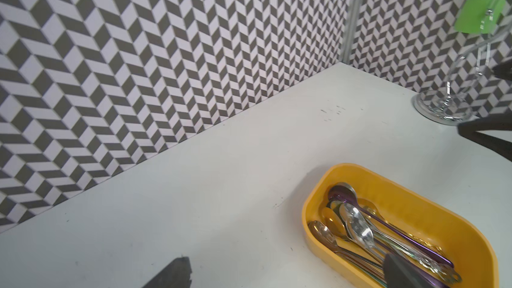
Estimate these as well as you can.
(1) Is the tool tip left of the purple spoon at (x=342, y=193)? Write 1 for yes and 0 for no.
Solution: 1
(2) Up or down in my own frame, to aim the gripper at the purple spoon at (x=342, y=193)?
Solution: down
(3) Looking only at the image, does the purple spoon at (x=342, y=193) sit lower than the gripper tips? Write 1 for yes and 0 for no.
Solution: 0
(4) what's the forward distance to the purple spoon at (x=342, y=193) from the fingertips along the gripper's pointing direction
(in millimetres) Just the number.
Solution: 226
